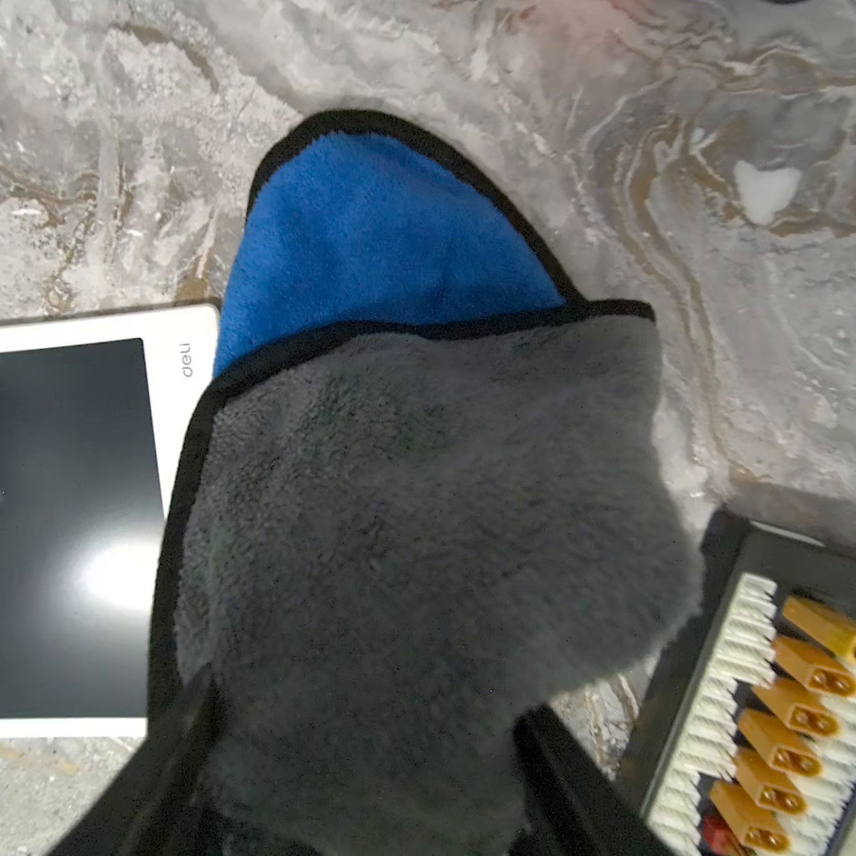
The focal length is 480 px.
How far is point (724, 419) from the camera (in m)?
0.168
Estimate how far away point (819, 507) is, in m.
0.172
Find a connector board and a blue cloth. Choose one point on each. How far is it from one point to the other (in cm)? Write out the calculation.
Connector board: at (765, 726), depth ≈ 16.1 cm
Blue cloth: at (371, 239), depth ≈ 14.3 cm
Offset across the image ≈ 19.8 cm
Depth offset = 16.1 - 14.3 = 1.8 cm
Straight-line distance = √(offset across the image² + depth offset²) = √(19.8² + 1.8²) = 19.9 cm
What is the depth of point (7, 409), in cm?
17.4
